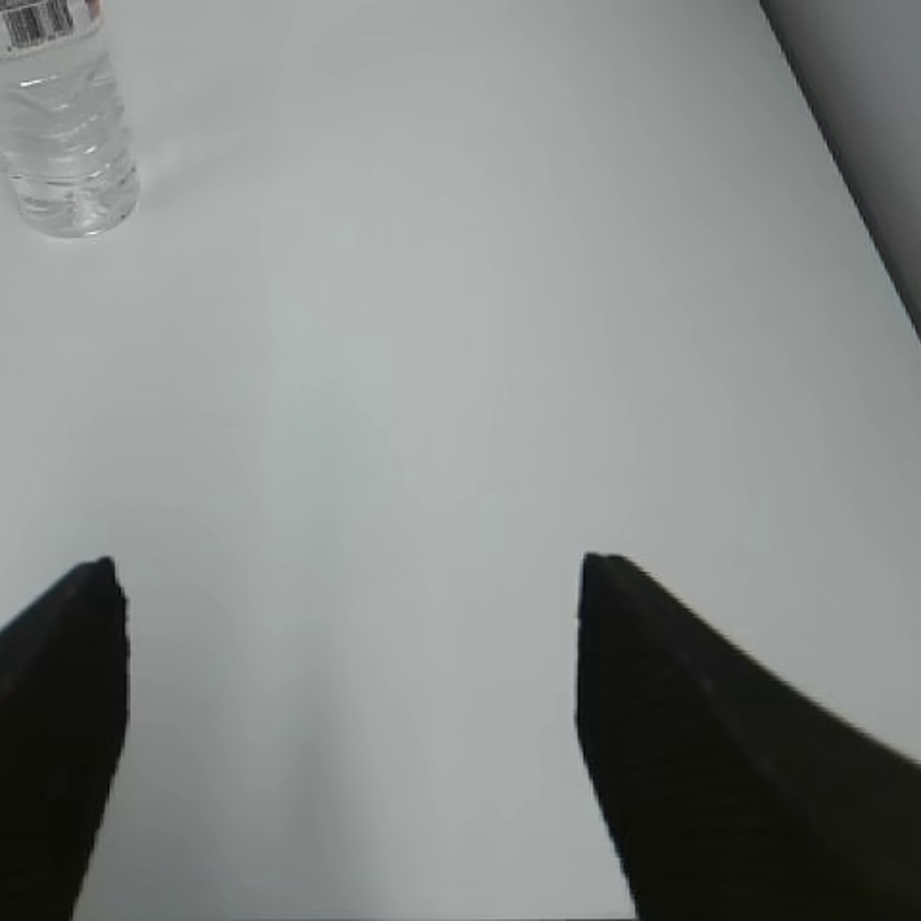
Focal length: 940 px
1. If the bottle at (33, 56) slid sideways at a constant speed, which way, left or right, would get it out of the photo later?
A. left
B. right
B
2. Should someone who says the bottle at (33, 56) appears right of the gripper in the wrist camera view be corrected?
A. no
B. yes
B
